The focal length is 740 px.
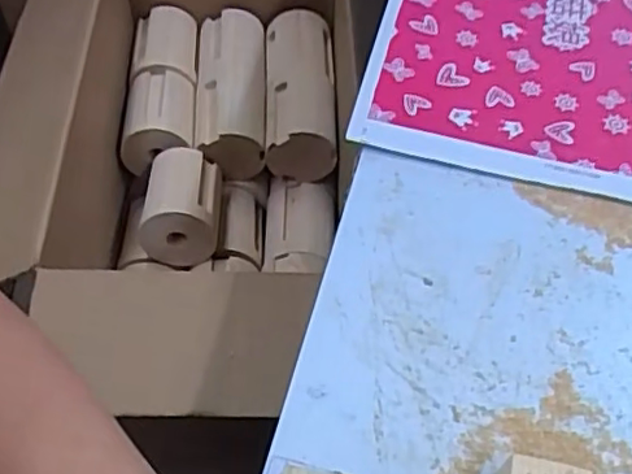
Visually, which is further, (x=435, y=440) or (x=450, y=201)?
(x=450, y=201)

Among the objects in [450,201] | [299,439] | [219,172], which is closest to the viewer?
[299,439]

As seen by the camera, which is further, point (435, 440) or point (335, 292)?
point (335, 292)

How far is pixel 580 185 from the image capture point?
46.5 cm

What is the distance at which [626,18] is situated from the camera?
57.4 cm

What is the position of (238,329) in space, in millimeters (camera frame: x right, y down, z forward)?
(-54, 65, 508)

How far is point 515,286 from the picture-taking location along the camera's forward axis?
418 mm

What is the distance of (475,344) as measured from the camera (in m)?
0.392

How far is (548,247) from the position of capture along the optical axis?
17.24 inches

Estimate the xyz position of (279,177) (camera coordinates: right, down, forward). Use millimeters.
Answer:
(-42, -65, 853)

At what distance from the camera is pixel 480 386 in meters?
0.378

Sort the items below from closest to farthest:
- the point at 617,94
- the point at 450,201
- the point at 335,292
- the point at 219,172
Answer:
the point at 335,292
the point at 450,201
the point at 617,94
the point at 219,172

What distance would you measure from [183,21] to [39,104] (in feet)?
0.762

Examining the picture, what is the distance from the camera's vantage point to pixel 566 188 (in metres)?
0.463

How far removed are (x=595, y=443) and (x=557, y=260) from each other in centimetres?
11.1

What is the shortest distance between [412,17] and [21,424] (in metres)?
0.409

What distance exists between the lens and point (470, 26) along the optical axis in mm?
546

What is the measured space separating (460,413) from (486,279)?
86mm

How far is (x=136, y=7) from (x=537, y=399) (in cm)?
73.6

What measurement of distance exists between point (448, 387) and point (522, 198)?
0.142 metres

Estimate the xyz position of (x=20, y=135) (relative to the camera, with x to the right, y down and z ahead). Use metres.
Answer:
(-0.400, -0.134, 0.998)

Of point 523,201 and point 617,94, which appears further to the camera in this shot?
point 617,94

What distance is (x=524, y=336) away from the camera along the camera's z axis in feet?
1.304
